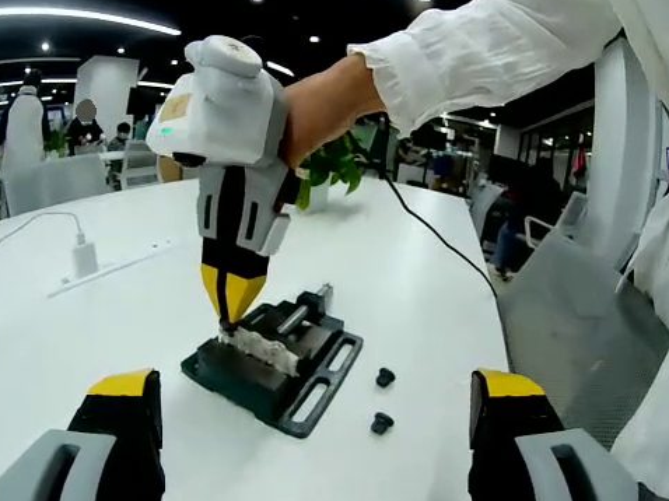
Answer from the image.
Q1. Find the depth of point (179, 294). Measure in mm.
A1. Roughly 365 mm.

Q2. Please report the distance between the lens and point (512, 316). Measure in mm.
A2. Its depth is about 402 mm.

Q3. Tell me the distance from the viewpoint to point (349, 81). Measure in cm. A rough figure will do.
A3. Close to 19 cm.

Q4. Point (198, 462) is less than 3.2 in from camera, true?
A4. No

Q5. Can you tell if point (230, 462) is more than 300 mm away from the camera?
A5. No

